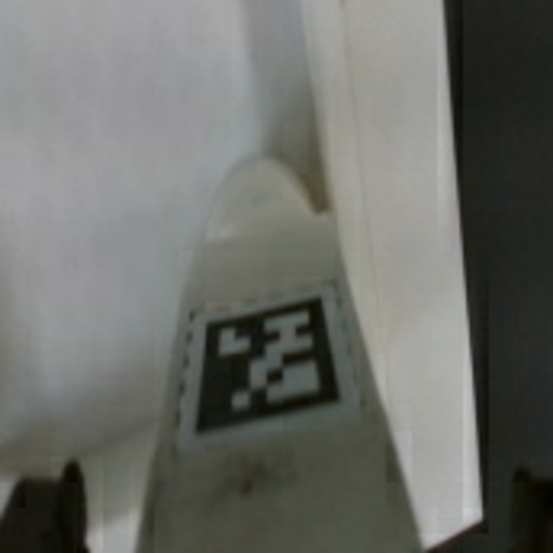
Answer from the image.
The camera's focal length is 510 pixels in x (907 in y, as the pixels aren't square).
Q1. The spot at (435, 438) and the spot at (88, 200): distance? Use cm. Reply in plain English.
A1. The vector from the spot at (435, 438) to the spot at (88, 200) has a length of 9.9 cm.

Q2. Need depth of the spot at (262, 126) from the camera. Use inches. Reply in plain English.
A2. The camera sees the spot at (262, 126) at a depth of 5.4 in.

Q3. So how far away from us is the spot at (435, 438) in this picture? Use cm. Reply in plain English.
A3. In this image, the depth of the spot at (435, 438) is roughly 13.0 cm.

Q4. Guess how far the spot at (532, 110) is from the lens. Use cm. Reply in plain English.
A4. The estimated depth of the spot at (532, 110) from the camera is 14.4 cm.

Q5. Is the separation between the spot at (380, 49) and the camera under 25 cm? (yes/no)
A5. yes

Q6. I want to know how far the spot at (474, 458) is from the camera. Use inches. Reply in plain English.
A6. The spot at (474, 458) is at a depth of 5.2 in.

